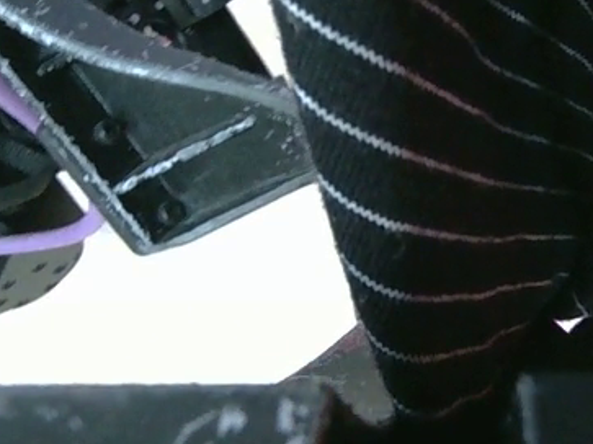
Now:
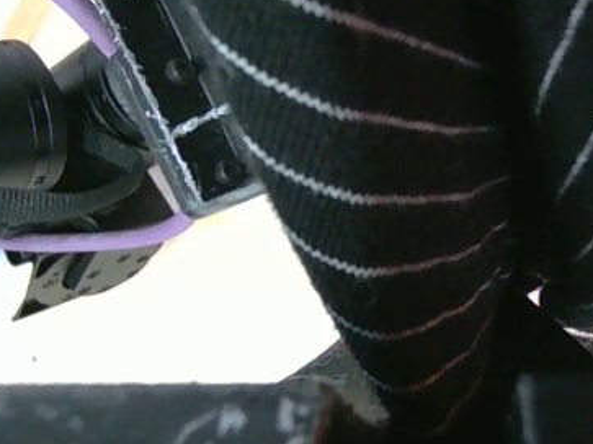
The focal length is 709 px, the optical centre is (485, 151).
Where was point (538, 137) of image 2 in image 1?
moved
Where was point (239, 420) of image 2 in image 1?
on the gripper
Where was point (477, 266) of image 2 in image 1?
on the gripper
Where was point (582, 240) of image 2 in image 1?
moved
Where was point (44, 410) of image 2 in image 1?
on the gripper
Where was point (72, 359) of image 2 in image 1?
hidden
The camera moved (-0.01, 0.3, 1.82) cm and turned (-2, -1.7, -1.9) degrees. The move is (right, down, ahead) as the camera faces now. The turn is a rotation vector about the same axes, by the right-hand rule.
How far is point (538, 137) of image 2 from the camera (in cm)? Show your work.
In image 1: it moved, so can't triangulate
Depth: about 7.1 cm
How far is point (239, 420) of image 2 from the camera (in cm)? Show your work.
In image 1: it moves with the camera, so can't triangulate
Depth: about 3.3 cm
